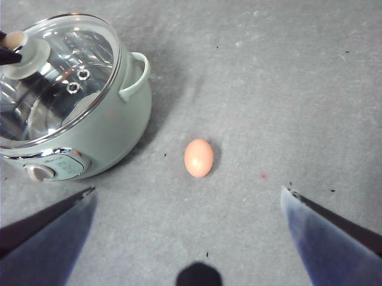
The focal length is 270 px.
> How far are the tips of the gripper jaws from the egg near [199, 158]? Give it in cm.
26
